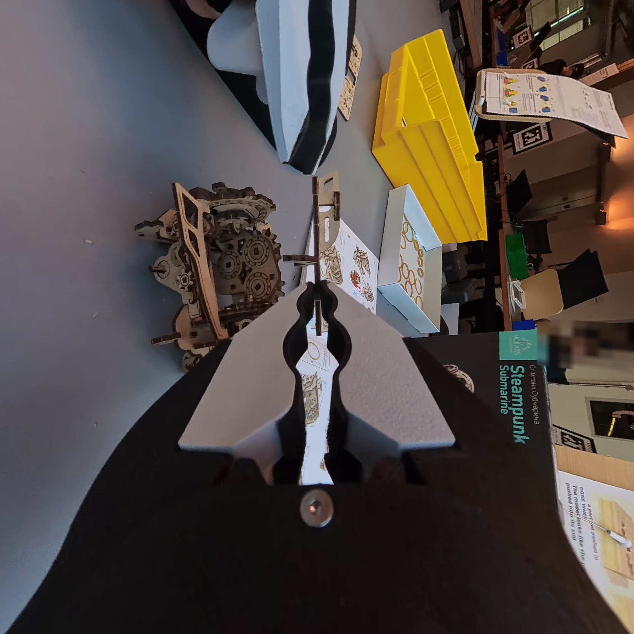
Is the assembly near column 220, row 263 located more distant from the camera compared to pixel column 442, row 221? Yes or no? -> No
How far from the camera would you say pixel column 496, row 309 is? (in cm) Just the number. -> 184.5
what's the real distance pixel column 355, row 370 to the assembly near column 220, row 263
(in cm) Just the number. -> 11.4
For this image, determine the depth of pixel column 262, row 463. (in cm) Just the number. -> 7.2
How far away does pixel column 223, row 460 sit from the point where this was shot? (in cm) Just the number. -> 6.3
